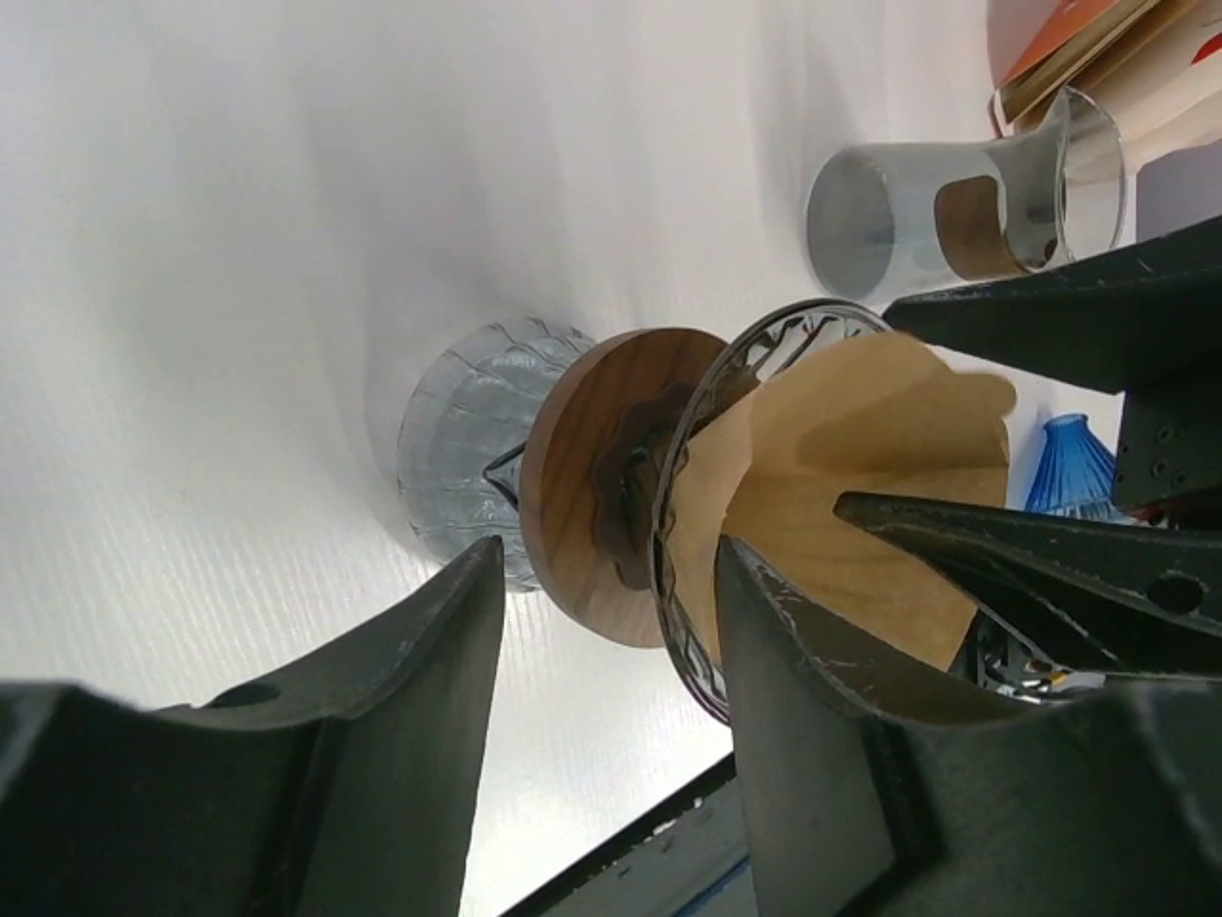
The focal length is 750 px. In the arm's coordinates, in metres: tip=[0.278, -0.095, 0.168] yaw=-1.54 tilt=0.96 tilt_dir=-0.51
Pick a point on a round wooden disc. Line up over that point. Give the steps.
Round wooden disc: pixel (631, 367)
Where the gripper would land: (361, 478)
Error right in the picture ≈ 0.039 m
Error up in the picture ≈ 0.038 m
Picture right, in the arm's axes = (cos(yaw), sin(yaw)) = (cos(-1.54), sin(-1.54)) = (0.031, -1.000)
Picture up, in the arm's axes = (-sin(yaw), cos(yaw)) = (1.000, 0.031)
Move = error right · picture right + error up · picture up = 0.039 · (0.031, -1.000) + 0.038 · (1.000, 0.031) = (0.039, -0.038) m
Goal = tip + move = (0.278, -0.095) + (0.039, -0.038) = (0.317, -0.133) m
Distance to move = √(0.039² + (-0.038)²) = 0.054 m
Lined up before moving (within 0.02 m)? 0.054 ≥ 0.02, so no
